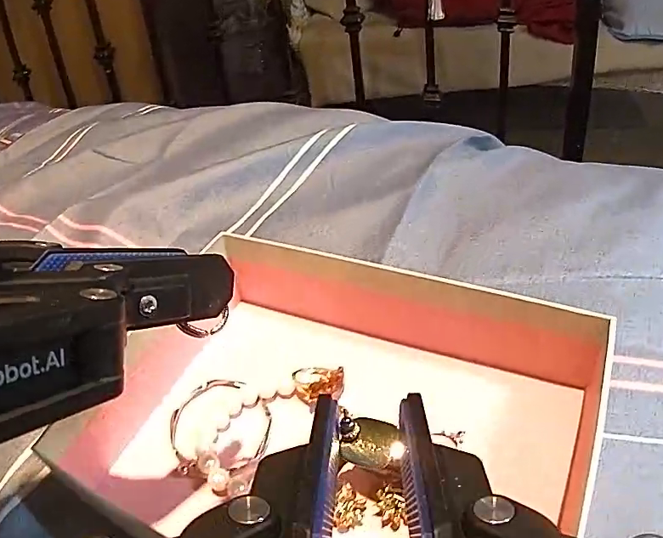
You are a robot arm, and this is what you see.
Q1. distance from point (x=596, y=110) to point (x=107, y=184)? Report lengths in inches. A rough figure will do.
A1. Estimated: 62in.

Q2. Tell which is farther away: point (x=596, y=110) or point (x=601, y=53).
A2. My answer is point (x=596, y=110).

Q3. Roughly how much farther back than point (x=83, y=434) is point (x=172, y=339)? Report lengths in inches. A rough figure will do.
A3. 2in farther.

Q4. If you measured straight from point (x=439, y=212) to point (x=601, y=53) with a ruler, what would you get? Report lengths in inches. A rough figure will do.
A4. About 40in apart.

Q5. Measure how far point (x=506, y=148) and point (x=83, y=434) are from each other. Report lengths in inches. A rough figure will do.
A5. Best guess: 14in.

